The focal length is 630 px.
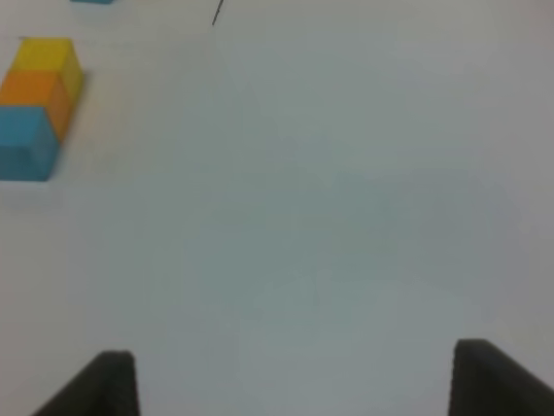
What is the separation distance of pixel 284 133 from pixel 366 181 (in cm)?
7.9

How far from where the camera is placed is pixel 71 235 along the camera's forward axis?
431 millimetres

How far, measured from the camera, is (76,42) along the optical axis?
57.0cm

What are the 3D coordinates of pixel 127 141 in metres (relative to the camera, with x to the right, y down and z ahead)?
(-0.117, -0.052, 0.491)

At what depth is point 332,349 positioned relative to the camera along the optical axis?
38.0 centimetres

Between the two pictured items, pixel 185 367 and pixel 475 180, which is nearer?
pixel 185 367

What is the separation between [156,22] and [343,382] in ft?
1.269

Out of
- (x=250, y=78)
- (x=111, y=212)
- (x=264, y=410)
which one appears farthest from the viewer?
(x=250, y=78)

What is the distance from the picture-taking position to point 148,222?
1.442 ft

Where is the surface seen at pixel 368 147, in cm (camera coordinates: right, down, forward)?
(7.1, -4.7, 49.0)

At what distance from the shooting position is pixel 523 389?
4.07 inches

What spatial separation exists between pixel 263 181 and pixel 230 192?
26mm

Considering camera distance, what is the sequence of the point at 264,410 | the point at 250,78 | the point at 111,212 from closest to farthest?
the point at 264,410 → the point at 111,212 → the point at 250,78

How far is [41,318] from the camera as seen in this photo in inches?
15.33

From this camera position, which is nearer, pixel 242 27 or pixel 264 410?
pixel 264 410

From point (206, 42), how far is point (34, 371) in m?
0.330

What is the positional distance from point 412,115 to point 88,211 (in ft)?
0.870

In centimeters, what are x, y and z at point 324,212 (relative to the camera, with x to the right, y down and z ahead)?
(3.4, 0.3, 44.8)

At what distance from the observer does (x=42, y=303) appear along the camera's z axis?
39.6 cm

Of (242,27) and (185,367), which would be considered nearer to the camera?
(185,367)

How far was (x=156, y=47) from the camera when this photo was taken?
0.567m

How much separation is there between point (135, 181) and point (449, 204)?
230 mm

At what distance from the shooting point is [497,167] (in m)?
0.479
